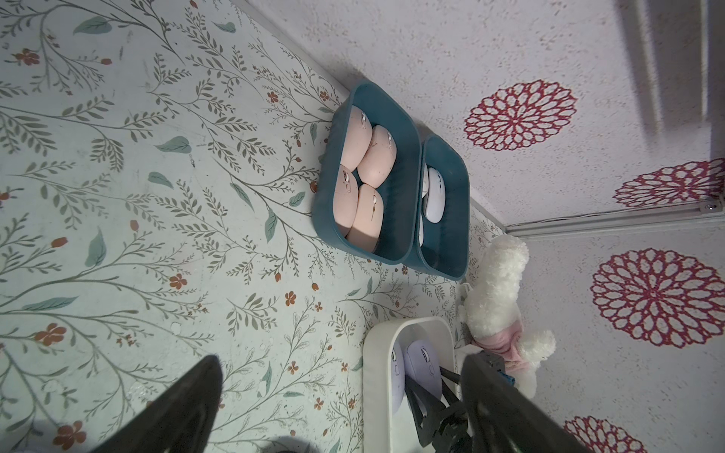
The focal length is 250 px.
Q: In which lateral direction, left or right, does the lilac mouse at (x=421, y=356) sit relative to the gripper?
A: Right
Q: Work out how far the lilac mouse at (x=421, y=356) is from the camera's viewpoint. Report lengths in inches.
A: About 15.8 in
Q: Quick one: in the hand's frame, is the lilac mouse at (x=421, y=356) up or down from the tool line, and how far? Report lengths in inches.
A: 10.6 in down
